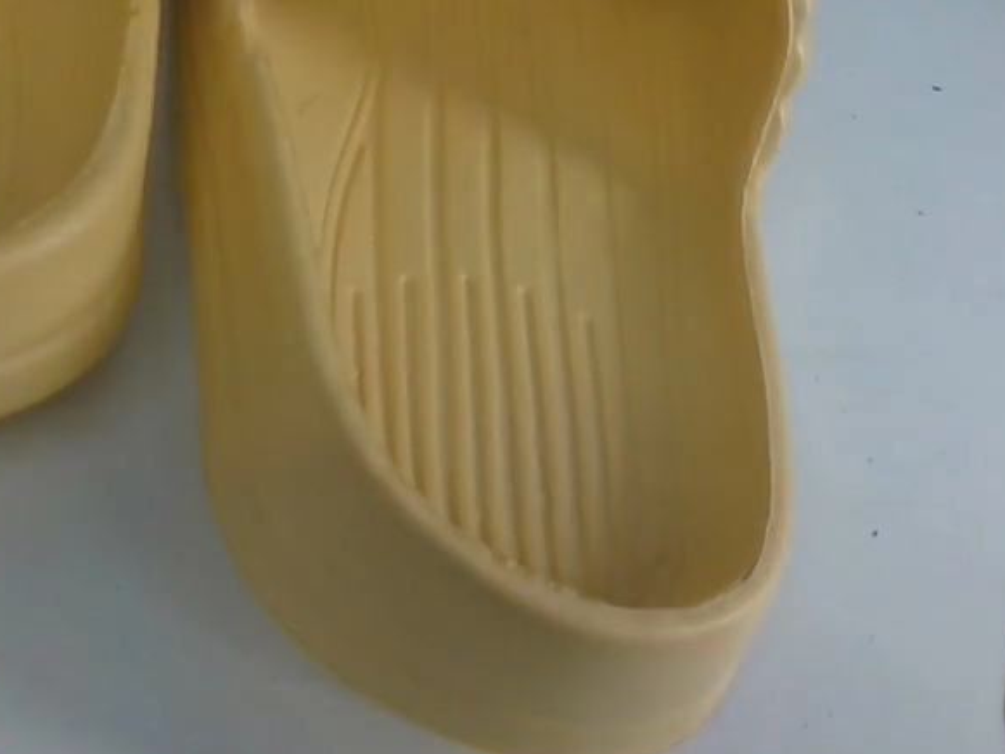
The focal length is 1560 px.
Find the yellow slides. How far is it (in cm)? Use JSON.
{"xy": [492, 191], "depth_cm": 24.0}
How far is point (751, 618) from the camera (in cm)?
19.4
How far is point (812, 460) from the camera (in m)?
0.253
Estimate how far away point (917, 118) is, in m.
0.324
